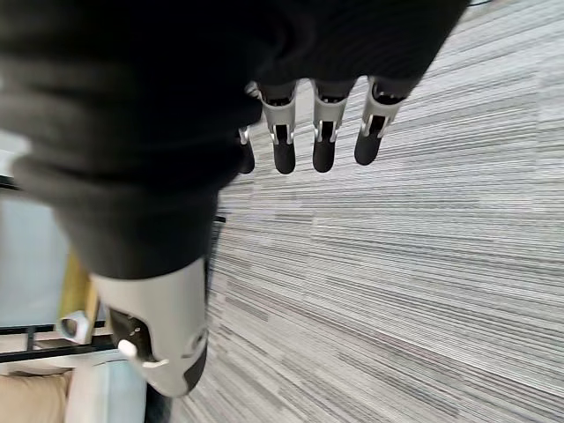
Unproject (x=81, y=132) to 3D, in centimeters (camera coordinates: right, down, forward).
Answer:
(-3.0, -1.5, 4.5)

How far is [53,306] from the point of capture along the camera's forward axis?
1.06 metres

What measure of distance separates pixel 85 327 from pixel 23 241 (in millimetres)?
399

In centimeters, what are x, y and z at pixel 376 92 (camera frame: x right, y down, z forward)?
(4.1, -5.1, 10.6)

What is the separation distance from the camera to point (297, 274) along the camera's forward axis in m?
0.85

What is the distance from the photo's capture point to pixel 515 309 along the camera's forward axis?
46.5 centimetres

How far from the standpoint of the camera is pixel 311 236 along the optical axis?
83.6cm

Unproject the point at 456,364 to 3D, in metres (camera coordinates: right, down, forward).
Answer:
(0.350, 0.261, 0.514)

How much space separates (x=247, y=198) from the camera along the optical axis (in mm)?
1120

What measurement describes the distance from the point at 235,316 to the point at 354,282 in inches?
20.88

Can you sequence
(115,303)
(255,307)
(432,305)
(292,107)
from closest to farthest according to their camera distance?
(115,303), (292,107), (432,305), (255,307)

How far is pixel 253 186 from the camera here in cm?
110.1

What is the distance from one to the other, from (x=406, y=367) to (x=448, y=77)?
63.5 cm

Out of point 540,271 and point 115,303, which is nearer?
point 115,303

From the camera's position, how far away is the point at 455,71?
0.60 m

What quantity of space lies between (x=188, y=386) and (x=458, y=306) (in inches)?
23.37

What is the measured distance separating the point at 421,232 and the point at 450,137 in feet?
0.68

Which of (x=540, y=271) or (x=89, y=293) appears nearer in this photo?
(x=540, y=271)

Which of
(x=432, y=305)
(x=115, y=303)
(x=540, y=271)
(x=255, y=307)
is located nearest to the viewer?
(x=115, y=303)

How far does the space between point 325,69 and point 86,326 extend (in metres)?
1.13

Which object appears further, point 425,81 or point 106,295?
point 425,81

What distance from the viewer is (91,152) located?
4.6cm

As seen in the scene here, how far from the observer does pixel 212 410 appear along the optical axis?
3.490 ft
